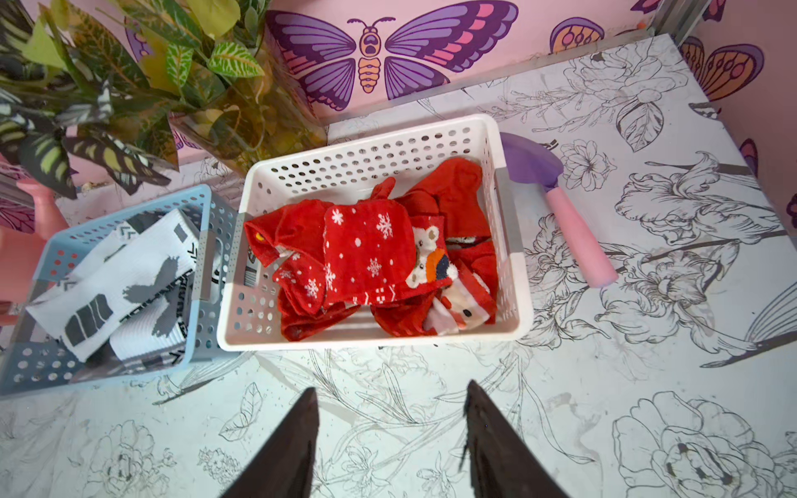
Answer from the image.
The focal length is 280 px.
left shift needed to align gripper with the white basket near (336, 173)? yes
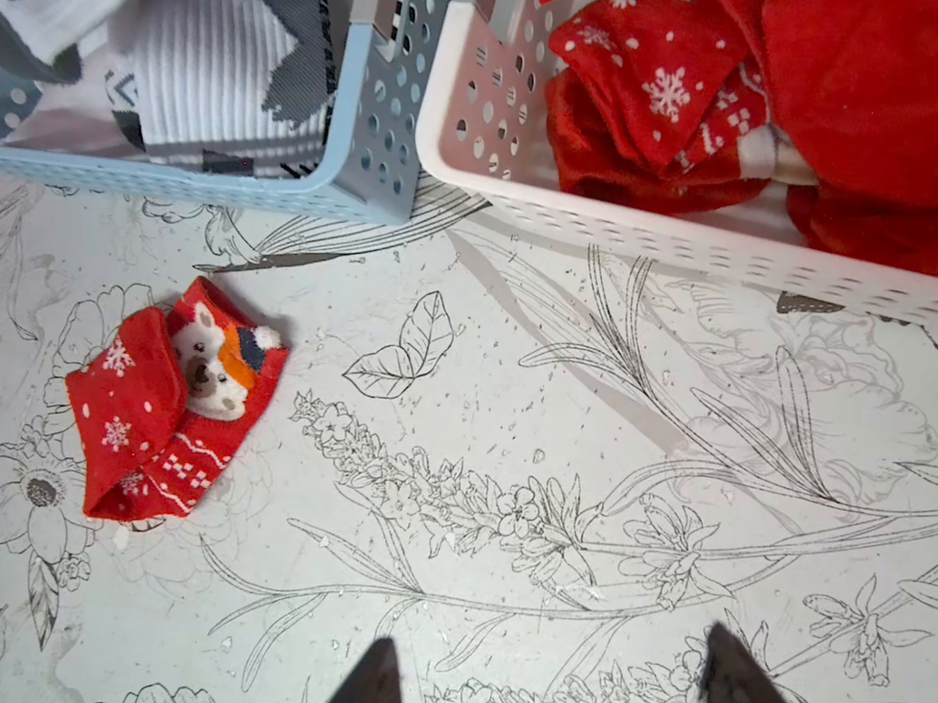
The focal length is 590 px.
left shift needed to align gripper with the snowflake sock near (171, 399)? yes
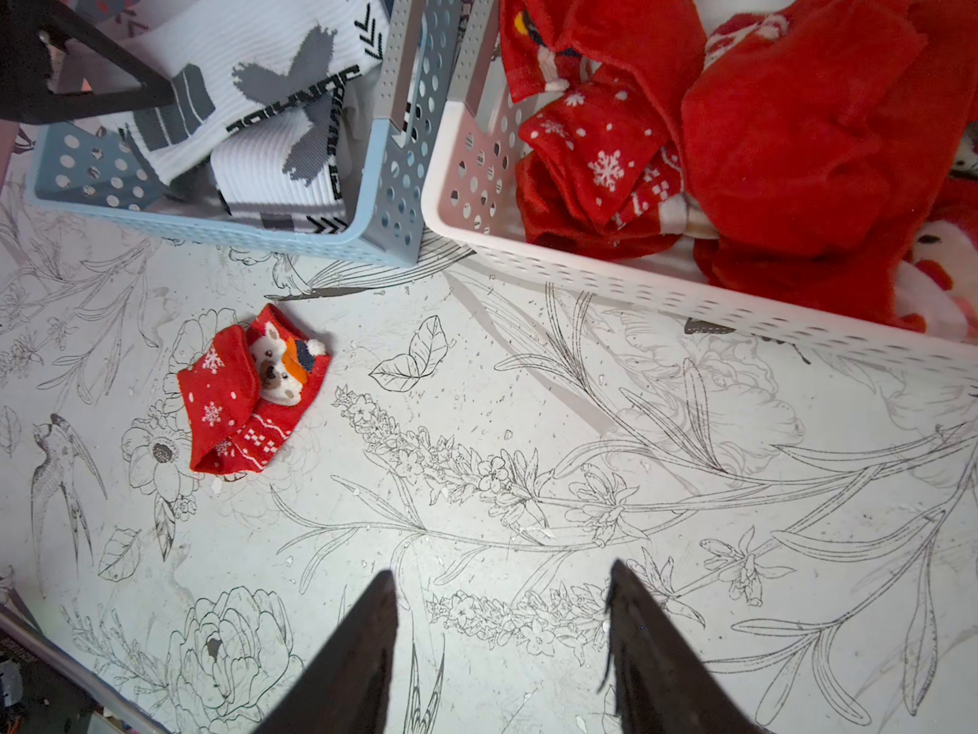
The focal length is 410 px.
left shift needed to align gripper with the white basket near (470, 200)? yes
